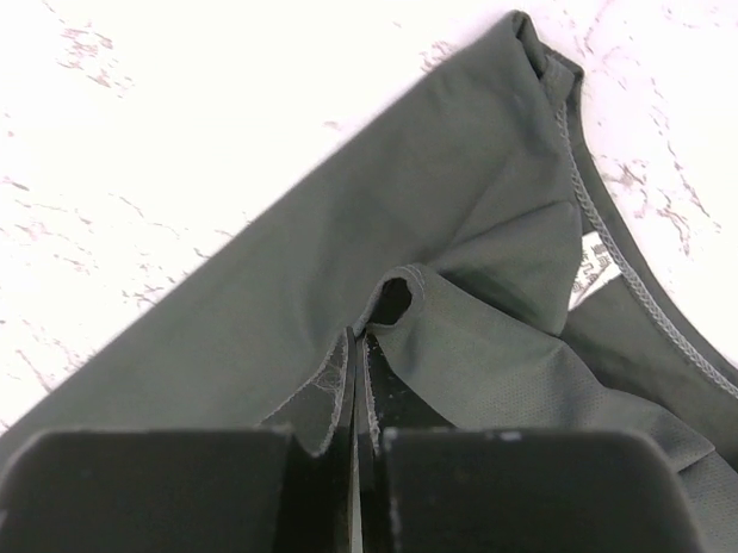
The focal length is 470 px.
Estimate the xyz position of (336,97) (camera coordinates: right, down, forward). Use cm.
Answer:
(-1.4, -7.9, 20.6)

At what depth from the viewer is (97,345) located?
251mm

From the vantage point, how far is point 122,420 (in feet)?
0.83

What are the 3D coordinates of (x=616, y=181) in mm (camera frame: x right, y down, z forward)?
(100, -38, 188)

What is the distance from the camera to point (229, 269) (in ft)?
0.75

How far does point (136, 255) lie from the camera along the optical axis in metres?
0.24

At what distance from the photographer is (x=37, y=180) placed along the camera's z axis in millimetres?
245

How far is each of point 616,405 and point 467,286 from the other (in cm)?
7.9

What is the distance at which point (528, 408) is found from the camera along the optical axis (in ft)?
0.66

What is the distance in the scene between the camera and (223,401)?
23.7 cm

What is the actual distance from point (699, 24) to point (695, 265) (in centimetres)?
9.1

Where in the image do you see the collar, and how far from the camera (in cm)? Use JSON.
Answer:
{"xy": [633, 263], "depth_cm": 19.0}

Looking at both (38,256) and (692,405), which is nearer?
(692,405)

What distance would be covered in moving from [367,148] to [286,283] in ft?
0.24

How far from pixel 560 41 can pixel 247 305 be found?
0.587 feet

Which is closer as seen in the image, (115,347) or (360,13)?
(360,13)

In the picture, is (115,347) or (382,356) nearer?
(382,356)

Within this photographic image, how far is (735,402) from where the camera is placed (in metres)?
0.19
